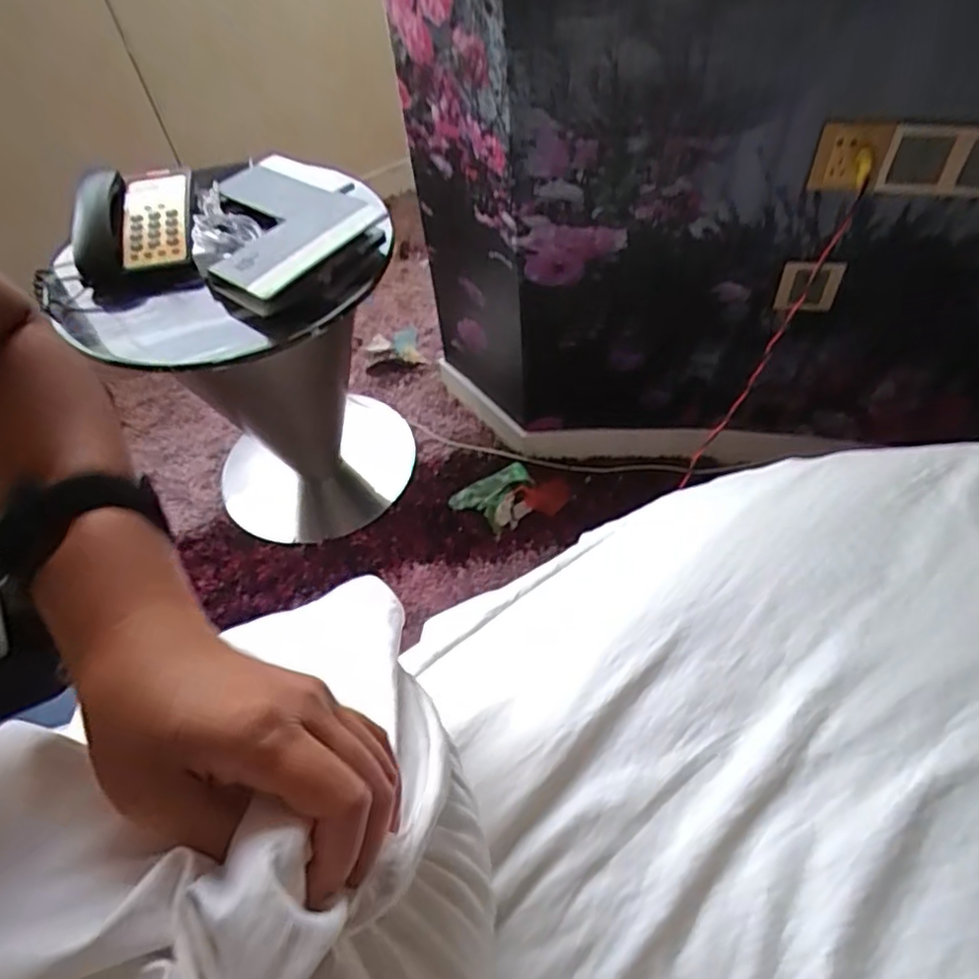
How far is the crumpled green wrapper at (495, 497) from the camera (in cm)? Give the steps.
Opposite edges: (451, 509), (527, 469)
True size across the view ≈ 16.6 cm
Apparent size = √((527 - 451)² + (509 - 469)²) = 86 px
Focal length ≈ 680 px
Distance from the camera = focal length × true size / apparent size = 680 × 16.6 / 86 = 131.3 cm
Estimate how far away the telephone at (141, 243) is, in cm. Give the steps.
Opposite edges: (114, 170), (114, 302)
True size across the view ≈ 18.6 cm
Apparent size = 302 - 170 = 132 px
Distance from the camera = focal length × true size / apparent size = 680 × 18.6 / 132 = 95.8 cm
